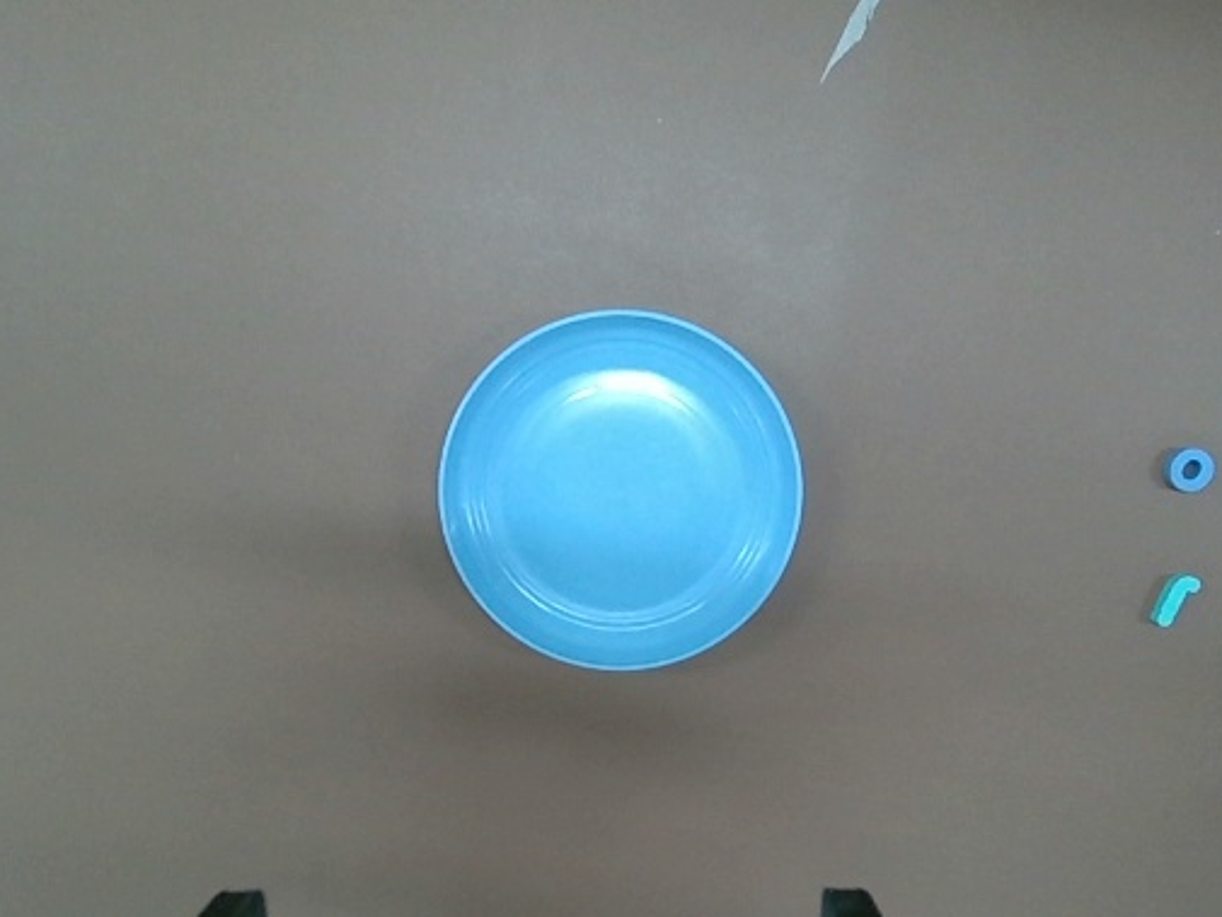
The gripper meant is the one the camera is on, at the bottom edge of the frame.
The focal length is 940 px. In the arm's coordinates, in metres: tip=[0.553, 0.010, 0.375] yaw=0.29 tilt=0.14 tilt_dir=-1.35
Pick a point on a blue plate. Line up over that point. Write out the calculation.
Blue plate: at (623, 489)
Where the gripper would land: (593, 516)
Gap right in the image ≈ 0.017 m
Gap up in the image ≈ 0.015 m
Image right, in the arm's axes = (cos(yaw), sin(yaw)) = (cos(0.29), sin(0.29)) = (0.958, 0.286)
Image up, in the arm's axes = (-sin(yaw), cos(yaw)) = (-0.286, 0.958)
Move = gap right * image right + gap up * image up = 0.017 * (0.958, 0.286) + 0.015 * (-0.286, 0.958) = (0.012, 0.019) m
Goal = tip + move = (0.553, 0.010) + (0.012, 0.019) = (0.565, 0.029) m
Distance to move = sqrt(0.012^2 + 0.019^2) = 0.022 m
Already lined up (within 0.02 m)? 0.022 >= 0.02, so no
